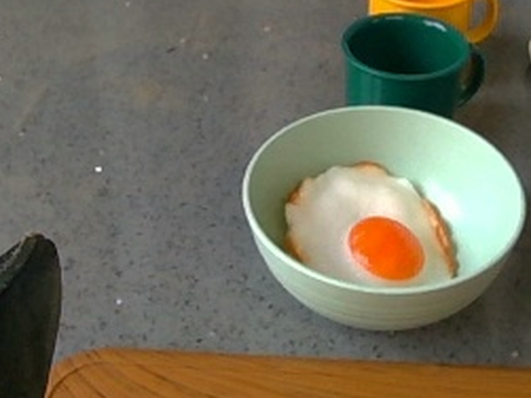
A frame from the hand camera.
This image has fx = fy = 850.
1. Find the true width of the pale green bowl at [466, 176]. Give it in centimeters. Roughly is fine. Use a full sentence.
The true width of the pale green bowl at [466, 176] is 12cm.
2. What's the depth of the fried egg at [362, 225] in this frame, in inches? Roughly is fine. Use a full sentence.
Seen from the camera, the fried egg at [362, 225] lies at a depth of 16in.
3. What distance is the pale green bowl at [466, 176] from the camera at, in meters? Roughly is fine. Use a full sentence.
The camera is separated from the pale green bowl at [466, 176] by 0.43m.
